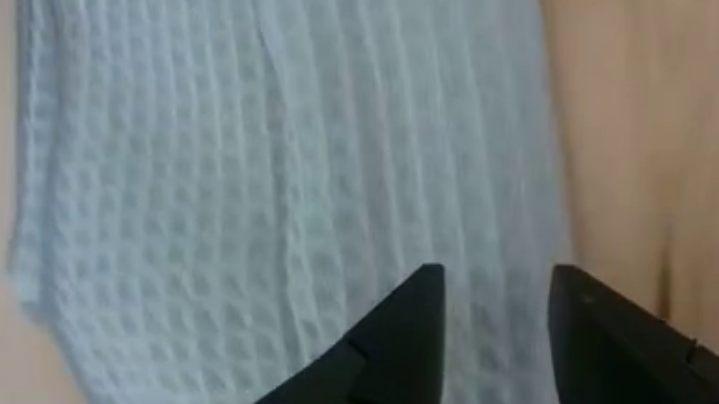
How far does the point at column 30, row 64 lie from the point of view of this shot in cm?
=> 20.8 cm
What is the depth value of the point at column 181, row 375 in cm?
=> 17.9 cm
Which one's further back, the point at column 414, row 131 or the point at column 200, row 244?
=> The point at column 200, row 244
